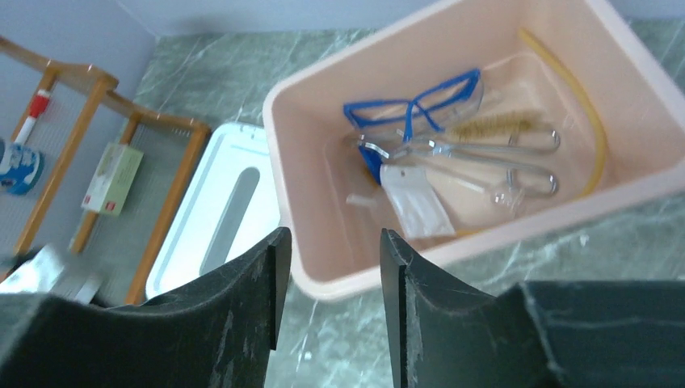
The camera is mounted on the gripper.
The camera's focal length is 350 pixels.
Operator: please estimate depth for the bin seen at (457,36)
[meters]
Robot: 0.332 m
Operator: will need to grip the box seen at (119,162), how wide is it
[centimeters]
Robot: 5.9 cm
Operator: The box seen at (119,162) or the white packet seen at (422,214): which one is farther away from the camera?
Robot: The box
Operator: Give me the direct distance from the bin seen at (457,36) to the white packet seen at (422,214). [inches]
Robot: 7.0 in
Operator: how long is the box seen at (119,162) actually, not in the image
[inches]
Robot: 4.4 in
